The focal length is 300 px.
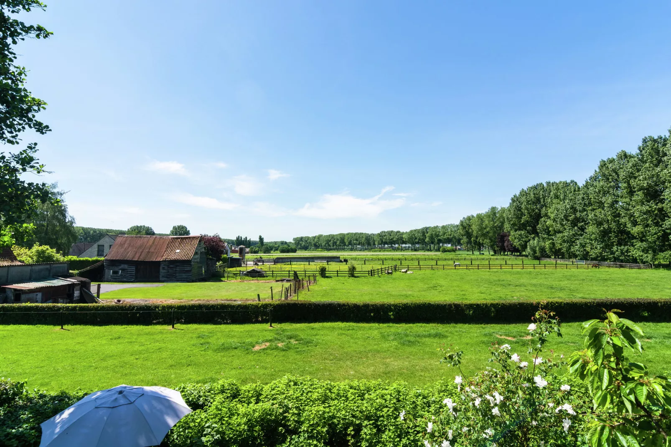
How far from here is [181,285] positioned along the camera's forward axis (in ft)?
125

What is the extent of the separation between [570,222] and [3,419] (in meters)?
85.6

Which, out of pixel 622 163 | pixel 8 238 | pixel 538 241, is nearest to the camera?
pixel 8 238

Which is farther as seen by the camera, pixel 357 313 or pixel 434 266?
pixel 434 266

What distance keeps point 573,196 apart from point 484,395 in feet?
271

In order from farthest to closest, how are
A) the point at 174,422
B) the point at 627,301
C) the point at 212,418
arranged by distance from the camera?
the point at 627,301, the point at 212,418, the point at 174,422

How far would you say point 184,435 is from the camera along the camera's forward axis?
19.8 ft

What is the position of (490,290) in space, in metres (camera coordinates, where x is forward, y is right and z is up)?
(30.61, 16.05, -6.89)

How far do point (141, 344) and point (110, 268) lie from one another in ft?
116

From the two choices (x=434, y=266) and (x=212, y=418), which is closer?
(x=212, y=418)

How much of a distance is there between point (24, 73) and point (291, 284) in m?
26.7

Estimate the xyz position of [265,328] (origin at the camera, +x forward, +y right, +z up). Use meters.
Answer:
(18.42, -4.38, -6.54)

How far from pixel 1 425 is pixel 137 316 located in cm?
1546

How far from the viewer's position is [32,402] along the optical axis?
739cm

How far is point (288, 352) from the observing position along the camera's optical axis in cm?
1395

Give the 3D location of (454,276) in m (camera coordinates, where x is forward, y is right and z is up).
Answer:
(43.34, 17.41, -7.74)

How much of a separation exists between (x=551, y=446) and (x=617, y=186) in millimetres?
72460

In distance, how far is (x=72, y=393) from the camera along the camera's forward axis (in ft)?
30.1

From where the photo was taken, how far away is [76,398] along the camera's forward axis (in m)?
7.64

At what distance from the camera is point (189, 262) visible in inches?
1682

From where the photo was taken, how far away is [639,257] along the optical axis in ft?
161

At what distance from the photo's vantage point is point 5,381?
802 centimetres

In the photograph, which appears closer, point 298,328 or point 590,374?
point 590,374
